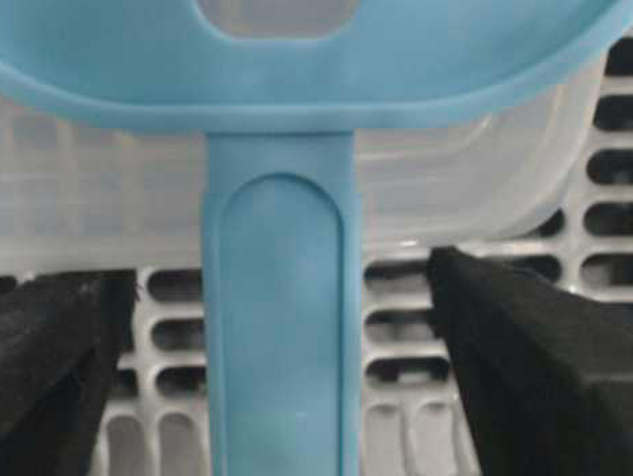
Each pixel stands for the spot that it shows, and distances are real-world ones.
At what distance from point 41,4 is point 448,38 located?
6.0 cm

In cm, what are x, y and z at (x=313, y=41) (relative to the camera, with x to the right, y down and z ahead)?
(-0.1, -2.9, 12.8)

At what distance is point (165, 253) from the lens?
5.80 inches

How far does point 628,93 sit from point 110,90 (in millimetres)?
140

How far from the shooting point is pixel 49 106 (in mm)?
127

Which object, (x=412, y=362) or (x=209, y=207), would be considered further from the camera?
(x=412, y=362)

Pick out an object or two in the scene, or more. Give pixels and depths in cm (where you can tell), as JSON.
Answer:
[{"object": "clear plastic tray", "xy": [523, 176]}, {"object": "handle", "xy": [281, 373], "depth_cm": 14.3}]

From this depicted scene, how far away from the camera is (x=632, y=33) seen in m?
0.212

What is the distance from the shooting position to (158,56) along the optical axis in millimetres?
128

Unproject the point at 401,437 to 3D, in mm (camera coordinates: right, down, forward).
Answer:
(24, 56, 242)

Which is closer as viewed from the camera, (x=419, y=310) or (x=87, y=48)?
(x=87, y=48)

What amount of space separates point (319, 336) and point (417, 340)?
0.100 m

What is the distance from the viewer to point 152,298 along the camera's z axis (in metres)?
0.231

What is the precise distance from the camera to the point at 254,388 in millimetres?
144

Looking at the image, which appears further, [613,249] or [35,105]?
[613,249]

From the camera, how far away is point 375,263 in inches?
9.12

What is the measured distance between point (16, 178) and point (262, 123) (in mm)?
45

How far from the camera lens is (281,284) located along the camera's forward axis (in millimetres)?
139
